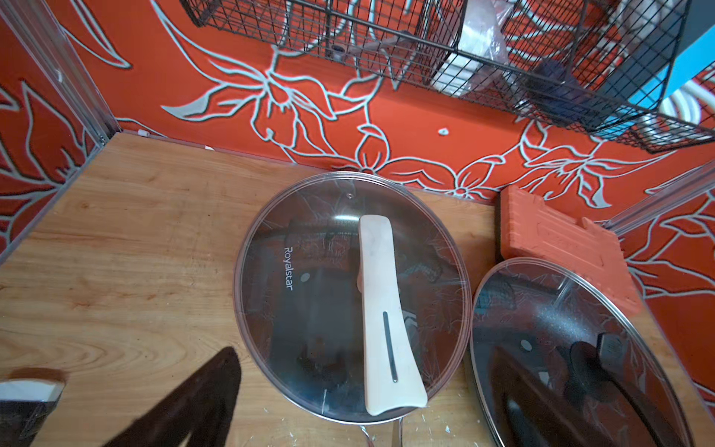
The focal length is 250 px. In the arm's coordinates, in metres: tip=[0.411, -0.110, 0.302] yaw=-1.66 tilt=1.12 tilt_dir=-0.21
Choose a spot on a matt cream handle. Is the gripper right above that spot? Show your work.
Matt cream handle: pixel (393, 380)
Spot straight below the gripper: (314, 393)
Gap right in the image: about 0.063 m
Gap up in the image: about 0.007 m
Image right, in the arm's axes = (cos(yaw), sin(yaw)) = (cos(-1.66), sin(-1.66)) = (-0.089, -0.996)
Image up, in the arm's axes = (-sin(yaw), cos(yaw)) = (0.996, -0.089)
Move = gap right * image right + gap up * image up = 0.063 * (-0.089, -0.996) + 0.007 * (0.996, -0.089) = (0.001, -0.063) m
New position = tip + move = (0.411, -0.110) + (0.001, -0.063) = (0.412, -0.173) m
Length of the move = sqrt(0.001^2 + (-0.063)^2) = 0.063 m
Lined up (within 0.02 m)? 0.063 >= 0.02, so no
